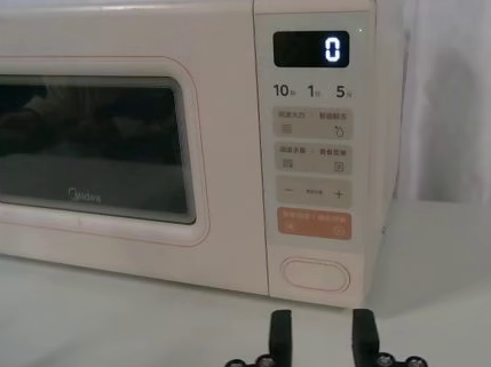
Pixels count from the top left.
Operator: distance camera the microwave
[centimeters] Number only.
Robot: 35.3
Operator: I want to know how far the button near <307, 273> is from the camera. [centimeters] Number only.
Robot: 36.7
